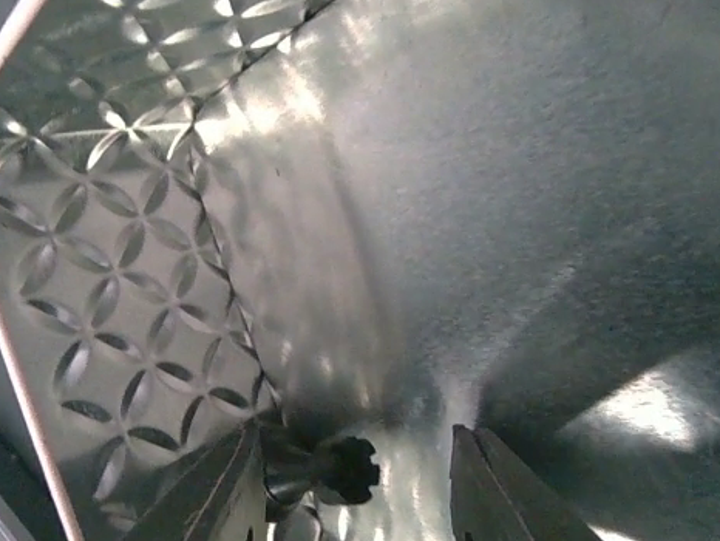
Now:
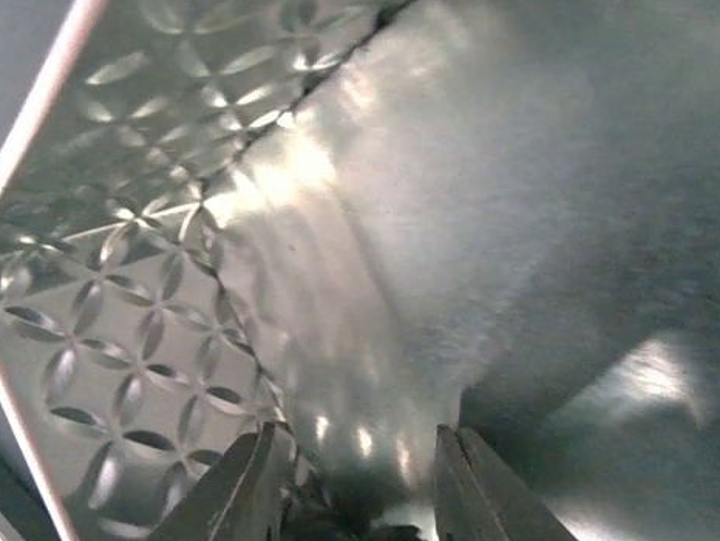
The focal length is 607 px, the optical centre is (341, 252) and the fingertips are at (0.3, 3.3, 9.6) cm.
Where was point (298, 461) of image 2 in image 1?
[261, 386]
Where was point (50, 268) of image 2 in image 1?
[37, 163]
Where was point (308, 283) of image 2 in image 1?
[289, 220]
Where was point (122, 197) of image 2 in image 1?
[116, 101]
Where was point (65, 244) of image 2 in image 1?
[55, 142]
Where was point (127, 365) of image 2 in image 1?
[104, 269]
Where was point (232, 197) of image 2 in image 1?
[223, 123]
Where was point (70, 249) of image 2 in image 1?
[59, 147]
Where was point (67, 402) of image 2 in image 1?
[42, 295]
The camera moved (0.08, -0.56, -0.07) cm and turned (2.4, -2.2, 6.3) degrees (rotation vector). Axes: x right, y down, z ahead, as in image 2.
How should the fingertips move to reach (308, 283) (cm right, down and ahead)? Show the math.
In image 1: (289, 220)
Lens distortion: small
Corrected for the turn = (289, 220) rotated by (-2.4, 2.2, -6.3) degrees = (311, 250)
Disparity in y = 250 - 283 = -33 px
Pixels from centre = 250 - 252 = -2 px
Depth = (focal length * move down - pixels from centre * move ahead) / disparity = (607 * (-0.56) - (-2) * (-0.07)) / (-33) = (-339.92 - 0.14) / (-33) = -340.06 / (-33) = 10.3 cm
Right of the camera = (x - centre x) * depth / focal length = (308 - 341) * 10.3 / 607 = -0.6 cm
Down from the camera = (y - centre y) * depth / focal length = (283 - 252) * 10.3 / 607 = 0.5 cm
From the fingertips = (right, down, depth) - fingertips = (-0.6, 0.5, 10.3) - (0.3, 3.3, 9.6) = (-0.9, -2.8, 0.7) cm
If I closed now, would that point be between the fingertips? no
